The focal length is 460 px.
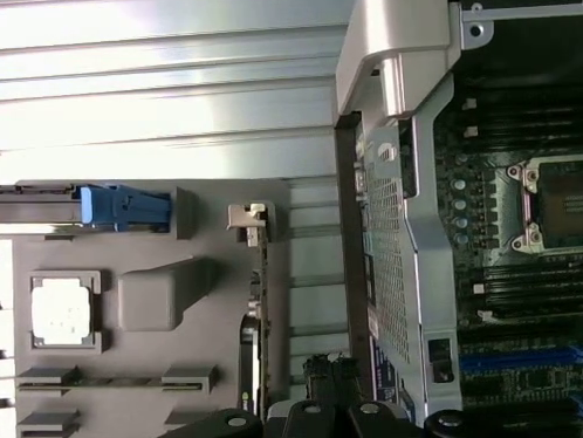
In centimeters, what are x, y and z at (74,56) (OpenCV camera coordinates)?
(-17.4, -13.0, 37.7)

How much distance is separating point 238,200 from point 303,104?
9.2 centimetres

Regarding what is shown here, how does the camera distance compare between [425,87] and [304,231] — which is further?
[304,231]

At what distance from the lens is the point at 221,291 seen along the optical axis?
0.365 m

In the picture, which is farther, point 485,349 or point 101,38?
point 101,38

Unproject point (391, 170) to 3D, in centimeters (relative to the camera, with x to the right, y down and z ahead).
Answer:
(4.7, -2.3, 21.7)

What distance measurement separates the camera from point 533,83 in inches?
13.52

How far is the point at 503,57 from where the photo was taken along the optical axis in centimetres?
27.6

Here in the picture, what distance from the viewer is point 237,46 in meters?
0.372

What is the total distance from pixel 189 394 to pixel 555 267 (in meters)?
0.302

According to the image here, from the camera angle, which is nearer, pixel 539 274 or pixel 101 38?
pixel 539 274

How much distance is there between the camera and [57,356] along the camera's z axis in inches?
14.28

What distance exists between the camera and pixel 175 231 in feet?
1.073

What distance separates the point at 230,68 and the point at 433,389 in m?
0.284

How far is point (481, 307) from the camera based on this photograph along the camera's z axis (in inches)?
13.40

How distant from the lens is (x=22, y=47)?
37.9 cm

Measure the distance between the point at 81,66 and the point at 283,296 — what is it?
0.806 ft

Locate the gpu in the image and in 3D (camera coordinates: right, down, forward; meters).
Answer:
(262,305), at (-0.018, 0.054, 0.289)
